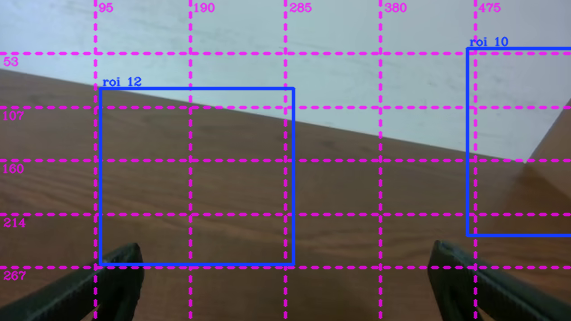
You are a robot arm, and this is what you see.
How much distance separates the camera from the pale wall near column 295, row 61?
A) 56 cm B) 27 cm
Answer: A
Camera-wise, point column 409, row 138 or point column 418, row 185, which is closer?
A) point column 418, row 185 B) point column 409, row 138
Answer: A
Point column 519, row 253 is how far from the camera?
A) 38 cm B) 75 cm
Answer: A
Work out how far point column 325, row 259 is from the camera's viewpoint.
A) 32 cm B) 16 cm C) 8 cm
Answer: A
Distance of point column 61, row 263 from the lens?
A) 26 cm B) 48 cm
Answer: A
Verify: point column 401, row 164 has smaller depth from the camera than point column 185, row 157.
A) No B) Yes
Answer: A
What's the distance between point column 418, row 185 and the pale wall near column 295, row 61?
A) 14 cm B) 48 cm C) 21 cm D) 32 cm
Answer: D
